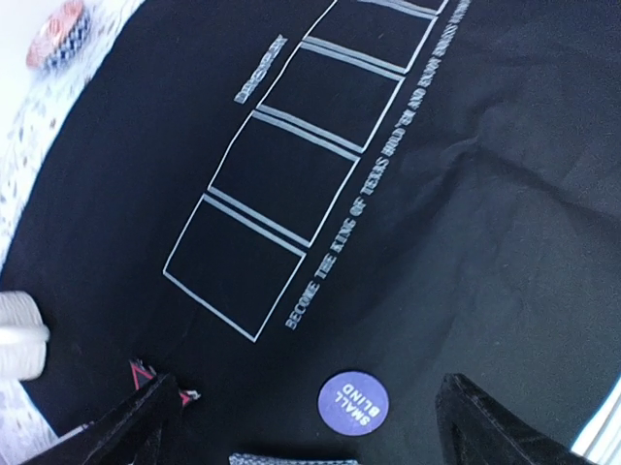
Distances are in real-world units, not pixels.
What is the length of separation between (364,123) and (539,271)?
0.163m

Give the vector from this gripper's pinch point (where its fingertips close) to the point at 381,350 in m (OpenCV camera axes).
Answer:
(0.048, 0.028, 0.108)

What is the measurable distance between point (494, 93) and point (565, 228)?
114 millimetres

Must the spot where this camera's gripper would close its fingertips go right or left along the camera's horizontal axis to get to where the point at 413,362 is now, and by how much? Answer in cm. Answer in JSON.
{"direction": "right", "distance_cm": 6.8}

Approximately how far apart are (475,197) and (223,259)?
0.184 m

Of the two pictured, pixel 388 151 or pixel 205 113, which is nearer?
pixel 388 151

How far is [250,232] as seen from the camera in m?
0.236

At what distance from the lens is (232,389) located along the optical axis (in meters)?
0.218

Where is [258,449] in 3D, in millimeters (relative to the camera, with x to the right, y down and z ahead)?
(-37, 164, 206)

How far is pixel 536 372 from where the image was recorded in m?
0.174

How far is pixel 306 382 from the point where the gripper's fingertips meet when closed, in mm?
127

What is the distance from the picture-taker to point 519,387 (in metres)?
0.175

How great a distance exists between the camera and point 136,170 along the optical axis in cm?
27.1

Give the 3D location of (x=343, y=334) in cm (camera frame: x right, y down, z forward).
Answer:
(2.3, 7.0, 20.9)

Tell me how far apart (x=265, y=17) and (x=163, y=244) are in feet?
0.751

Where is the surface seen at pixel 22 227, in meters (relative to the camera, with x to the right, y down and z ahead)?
(-0.355, -0.001, 0.306)

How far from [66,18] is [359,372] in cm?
56.3

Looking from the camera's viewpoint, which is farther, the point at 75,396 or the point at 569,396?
the point at 75,396

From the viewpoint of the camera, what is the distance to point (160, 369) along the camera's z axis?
23.4 centimetres

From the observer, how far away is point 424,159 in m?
0.217

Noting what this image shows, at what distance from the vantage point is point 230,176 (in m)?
0.247

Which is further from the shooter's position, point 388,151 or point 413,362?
point 388,151

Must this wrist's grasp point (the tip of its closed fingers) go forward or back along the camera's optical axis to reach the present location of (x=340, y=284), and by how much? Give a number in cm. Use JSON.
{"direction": "forward", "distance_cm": 12.2}

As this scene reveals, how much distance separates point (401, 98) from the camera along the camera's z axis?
22.8 cm

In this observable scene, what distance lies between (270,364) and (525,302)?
0.180m
